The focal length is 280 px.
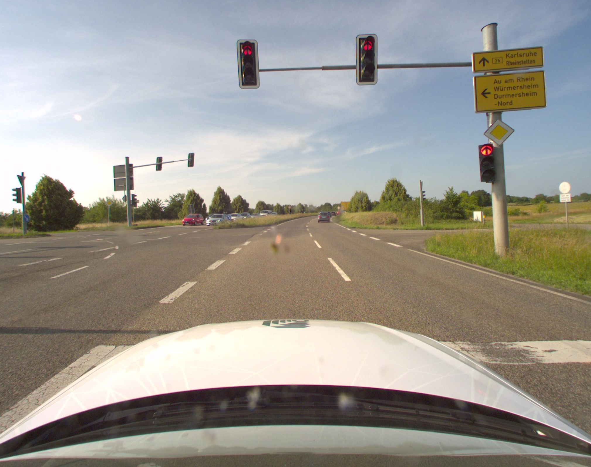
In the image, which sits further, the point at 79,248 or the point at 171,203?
the point at 171,203

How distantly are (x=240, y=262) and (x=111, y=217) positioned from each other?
194 feet

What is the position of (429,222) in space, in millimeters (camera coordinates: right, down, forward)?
(12837, -1109, 28025)

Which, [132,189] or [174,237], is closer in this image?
[174,237]

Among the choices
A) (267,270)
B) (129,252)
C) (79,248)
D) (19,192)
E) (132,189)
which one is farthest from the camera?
(132,189)

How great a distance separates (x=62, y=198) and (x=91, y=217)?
24375 mm

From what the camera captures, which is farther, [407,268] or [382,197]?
[382,197]

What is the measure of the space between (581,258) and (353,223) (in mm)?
26963

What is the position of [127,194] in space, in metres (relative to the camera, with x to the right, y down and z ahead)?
(-17.16, -3.89, 27.98)

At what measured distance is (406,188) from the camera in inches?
1764

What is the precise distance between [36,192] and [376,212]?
4465 cm

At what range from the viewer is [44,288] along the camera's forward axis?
18.7 ft

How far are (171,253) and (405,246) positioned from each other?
9827 mm

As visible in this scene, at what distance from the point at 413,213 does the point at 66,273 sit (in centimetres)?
2944

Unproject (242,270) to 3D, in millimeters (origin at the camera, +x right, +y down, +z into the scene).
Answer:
(-1422, 966, 7594)

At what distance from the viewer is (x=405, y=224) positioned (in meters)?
28.3

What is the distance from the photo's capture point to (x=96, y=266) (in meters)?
8.23

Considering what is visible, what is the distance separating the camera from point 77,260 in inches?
369

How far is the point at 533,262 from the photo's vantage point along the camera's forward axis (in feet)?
25.5

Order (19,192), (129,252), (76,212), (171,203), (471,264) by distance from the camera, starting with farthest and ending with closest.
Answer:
(171,203), (76,212), (19,192), (129,252), (471,264)

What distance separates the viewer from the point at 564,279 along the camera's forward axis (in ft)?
20.2

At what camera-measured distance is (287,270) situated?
7577mm

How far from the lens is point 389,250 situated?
11.5 meters
